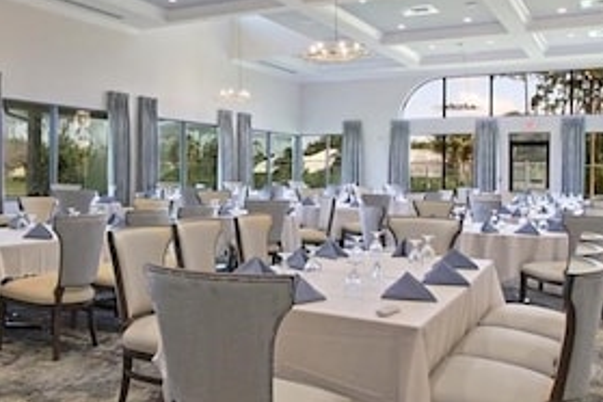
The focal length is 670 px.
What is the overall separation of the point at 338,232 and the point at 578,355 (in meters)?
7.07

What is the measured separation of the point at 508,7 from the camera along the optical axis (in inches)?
465

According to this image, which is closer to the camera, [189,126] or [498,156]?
[189,126]

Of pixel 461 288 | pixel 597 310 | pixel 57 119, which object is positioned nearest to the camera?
pixel 597 310

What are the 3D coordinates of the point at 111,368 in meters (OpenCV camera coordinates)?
(-1.23, 1.08, 4.19)

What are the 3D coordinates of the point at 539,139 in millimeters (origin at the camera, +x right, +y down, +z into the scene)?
(5751, -1587, 18251)

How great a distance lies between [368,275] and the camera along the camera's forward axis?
3556mm

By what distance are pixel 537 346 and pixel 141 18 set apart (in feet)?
34.2

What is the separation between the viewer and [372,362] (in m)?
2.73

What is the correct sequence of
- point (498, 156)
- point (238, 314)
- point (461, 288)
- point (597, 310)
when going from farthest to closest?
point (498, 156)
point (461, 288)
point (597, 310)
point (238, 314)

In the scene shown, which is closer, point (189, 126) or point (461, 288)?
point (461, 288)

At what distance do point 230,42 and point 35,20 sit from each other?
6.21 m

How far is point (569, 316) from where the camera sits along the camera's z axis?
255cm

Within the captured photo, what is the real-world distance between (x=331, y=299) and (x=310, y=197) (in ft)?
27.2

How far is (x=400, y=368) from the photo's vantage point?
2.67m

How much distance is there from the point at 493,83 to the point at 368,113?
3.29 metres

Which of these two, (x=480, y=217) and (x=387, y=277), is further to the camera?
(x=480, y=217)

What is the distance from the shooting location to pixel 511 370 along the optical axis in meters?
2.93

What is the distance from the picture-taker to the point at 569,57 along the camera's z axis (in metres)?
17.0

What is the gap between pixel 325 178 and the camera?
20713 mm

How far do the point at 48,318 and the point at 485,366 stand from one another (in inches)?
144

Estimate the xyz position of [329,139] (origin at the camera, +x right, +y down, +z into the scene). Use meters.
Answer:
(0.72, -1.86, 20.47)

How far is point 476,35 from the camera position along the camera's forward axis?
46.8 ft
